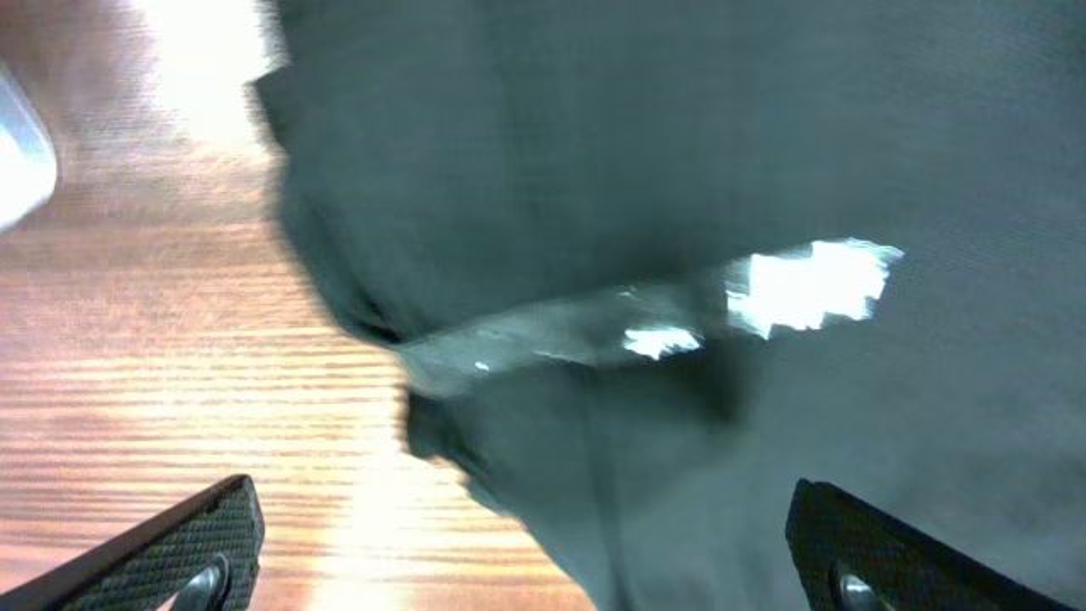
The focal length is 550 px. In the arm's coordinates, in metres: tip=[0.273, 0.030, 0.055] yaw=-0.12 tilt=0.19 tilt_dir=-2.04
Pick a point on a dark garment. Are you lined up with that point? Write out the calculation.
Dark garment: at (552, 150)
Going straight down, the gripper lands at: (542, 442)
Error right in the image: about 0.001 m
Error up in the image: about 0.057 m
Image right, in the arm's axes = (cos(yaw), sin(yaw)) = (cos(-0.12), sin(-0.12)) = (0.993, -0.120)
Image up, in the arm's axes = (-sin(yaw), cos(yaw)) = (0.120, 0.993)
Move = error right * image right + error up * image up = 0.001 * (0.993, -0.120) + 0.057 * (0.120, 0.993) = (0.008, 0.056) m
Goal = tip + move = (0.273, 0.030) + (0.008, 0.056) = (0.281, 0.086) m
Length of the move = sqrt(0.008^2 + 0.056^2) = 0.057 m
Lined up (within 0.02 m)? 0.057 >= 0.02, so no
